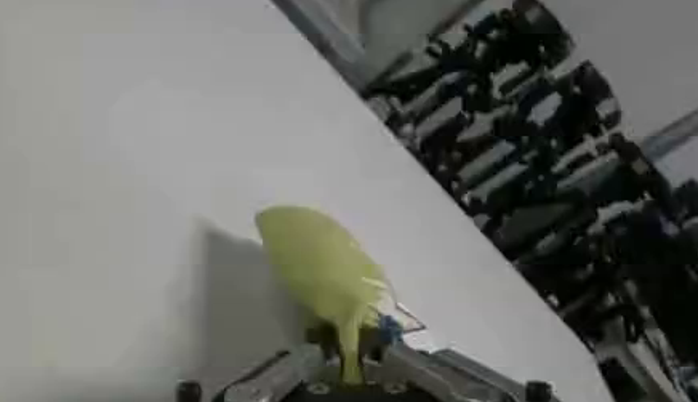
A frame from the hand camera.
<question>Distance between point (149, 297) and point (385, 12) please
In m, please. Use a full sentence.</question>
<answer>The actual distance between point (149, 297) and point (385, 12) is close to 1.058m.</answer>
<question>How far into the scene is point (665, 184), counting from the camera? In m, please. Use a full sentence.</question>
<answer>Looking through the camera, point (665, 184) is about 1.375m away.</answer>
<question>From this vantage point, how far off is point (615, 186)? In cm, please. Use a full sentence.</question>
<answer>Seen from the camera, point (615, 186) lies at a depth of 145.6cm.</answer>
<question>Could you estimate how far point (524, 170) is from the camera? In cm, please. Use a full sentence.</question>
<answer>The distance between the lens and point (524, 170) is 149.4cm.</answer>
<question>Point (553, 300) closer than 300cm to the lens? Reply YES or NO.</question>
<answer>YES</answer>
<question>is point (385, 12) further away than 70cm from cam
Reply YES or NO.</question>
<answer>YES</answer>
